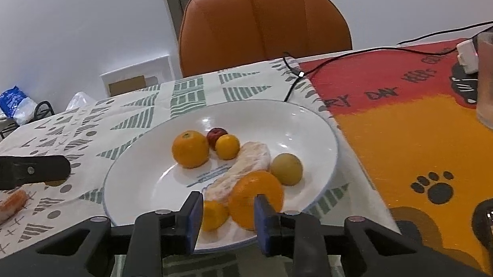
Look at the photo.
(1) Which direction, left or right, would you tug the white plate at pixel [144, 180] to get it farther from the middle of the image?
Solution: left
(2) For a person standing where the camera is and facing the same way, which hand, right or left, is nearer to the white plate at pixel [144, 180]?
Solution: left
